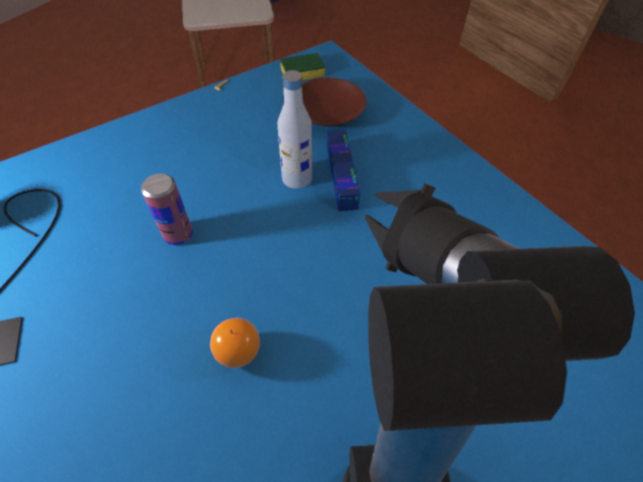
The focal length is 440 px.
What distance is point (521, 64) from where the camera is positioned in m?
2.571

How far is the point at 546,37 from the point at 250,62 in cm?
168.0

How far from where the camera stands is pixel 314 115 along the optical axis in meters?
1.006

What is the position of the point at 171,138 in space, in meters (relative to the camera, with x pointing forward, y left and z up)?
(0.963, 0.326, 0.223)

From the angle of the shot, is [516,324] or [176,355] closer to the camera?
[516,324]

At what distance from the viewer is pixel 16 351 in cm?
67.3

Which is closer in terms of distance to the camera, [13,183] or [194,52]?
[13,183]

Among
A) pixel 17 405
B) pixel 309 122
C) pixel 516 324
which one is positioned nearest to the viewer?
pixel 516 324

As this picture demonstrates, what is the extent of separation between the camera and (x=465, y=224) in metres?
0.394

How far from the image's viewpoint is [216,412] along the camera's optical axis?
626 mm

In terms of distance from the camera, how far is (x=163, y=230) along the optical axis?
75.8 centimetres

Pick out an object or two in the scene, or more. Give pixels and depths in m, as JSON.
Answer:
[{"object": "bowl", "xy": [333, 100], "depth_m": 1.040}, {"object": "can", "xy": [167, 208], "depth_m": 0.712}, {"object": "bottle", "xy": [294, 135], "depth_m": 0.771}]

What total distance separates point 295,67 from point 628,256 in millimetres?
1690

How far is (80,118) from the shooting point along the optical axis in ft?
7.898

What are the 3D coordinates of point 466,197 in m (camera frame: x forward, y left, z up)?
(0.871, -0.285, 0.086)

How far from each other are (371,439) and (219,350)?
0.242 meters

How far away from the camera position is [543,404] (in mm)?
240

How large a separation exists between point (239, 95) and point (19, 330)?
66.5 cm
